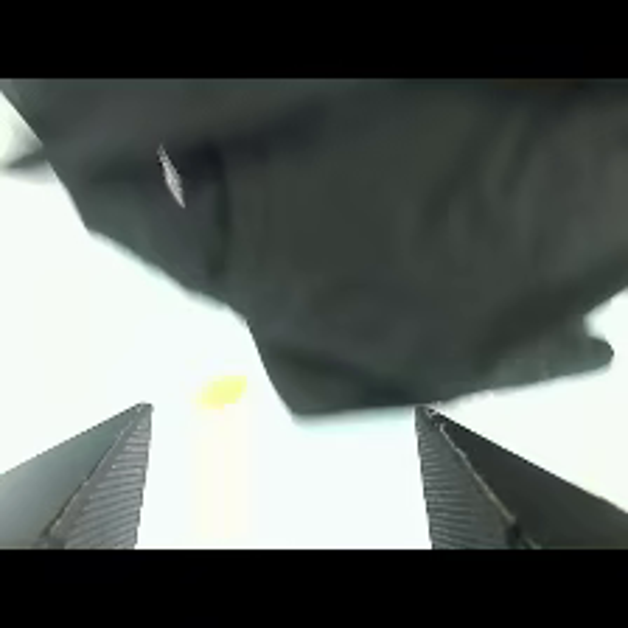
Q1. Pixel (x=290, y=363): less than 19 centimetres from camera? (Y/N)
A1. N

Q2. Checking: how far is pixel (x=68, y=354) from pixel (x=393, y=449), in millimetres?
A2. It's about 239 millimetres.

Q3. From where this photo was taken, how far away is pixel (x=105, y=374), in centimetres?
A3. Approximately 35.4 centimetres.

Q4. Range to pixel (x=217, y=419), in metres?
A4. 0.399 metres or so.

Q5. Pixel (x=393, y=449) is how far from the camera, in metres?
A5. It's roughly 0.474 metres from the lens.

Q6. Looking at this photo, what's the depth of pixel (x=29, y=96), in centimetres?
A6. About 27.9 centimetres.

